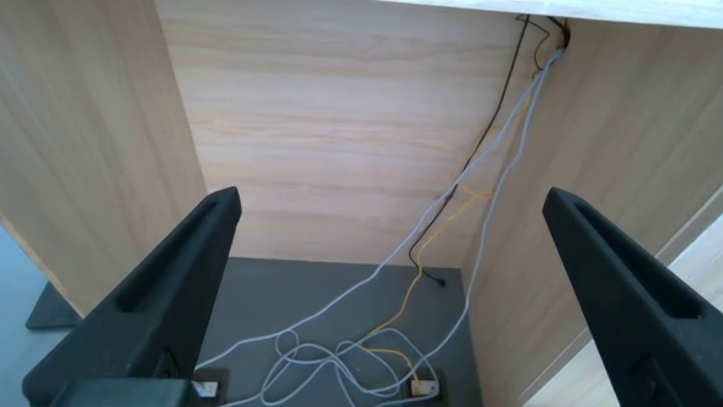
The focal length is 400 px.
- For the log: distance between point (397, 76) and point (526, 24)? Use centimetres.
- Around 25.5 centimetres, point to point.
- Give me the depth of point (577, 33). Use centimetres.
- Roughly 73.6 centimetres from the viewpoint.
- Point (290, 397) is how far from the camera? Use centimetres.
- I'd estimate 102.2 centimetres.
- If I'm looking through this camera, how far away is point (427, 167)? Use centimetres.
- Close to 102.3 centimetres.
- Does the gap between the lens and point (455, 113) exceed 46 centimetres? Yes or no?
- Yes.
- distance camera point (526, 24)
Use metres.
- 0.782 metres from the camera.
